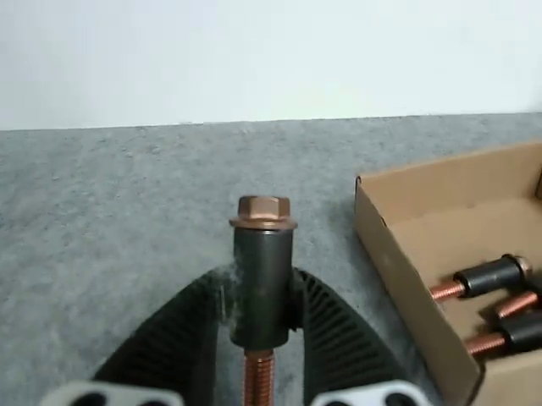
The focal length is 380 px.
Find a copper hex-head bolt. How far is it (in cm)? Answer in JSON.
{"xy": [506, 271], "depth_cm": 22.5}
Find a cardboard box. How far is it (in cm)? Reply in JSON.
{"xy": [432, 220], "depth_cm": 28.6}
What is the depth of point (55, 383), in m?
0.216
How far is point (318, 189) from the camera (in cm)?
34.0
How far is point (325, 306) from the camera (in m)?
0.109
